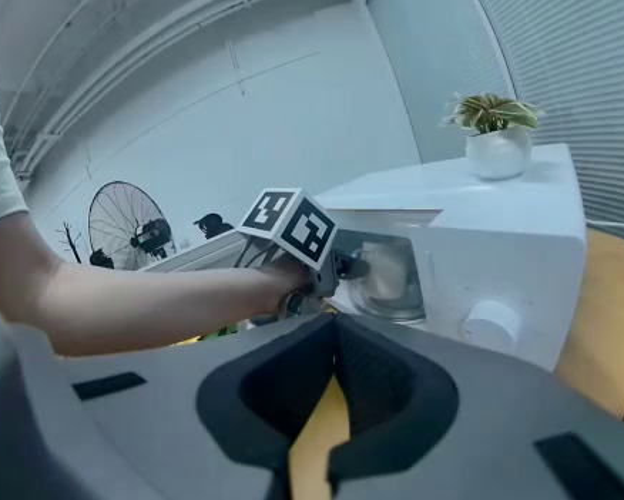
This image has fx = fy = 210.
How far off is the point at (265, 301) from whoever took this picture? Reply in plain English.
Measured from the camera, the point at (265, 301) is 0.234 meters away.

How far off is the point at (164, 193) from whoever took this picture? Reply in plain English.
Measured from the camera, the point at (164, 193) is 2.076 meters away.

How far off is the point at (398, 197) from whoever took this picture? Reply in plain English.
Measured from the camera, the point at (398, 197) is 0.218 meters away.

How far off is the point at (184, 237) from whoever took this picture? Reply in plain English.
Measured from the camera, the point at (184, 237) is 2.220 meters away.

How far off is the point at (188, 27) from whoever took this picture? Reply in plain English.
Measured from the camera, the point at (188, 27) is 1.171 meters away.

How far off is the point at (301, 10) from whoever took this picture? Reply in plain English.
Measured from the camera, the point at (301, 10) is 1.340 meters away.

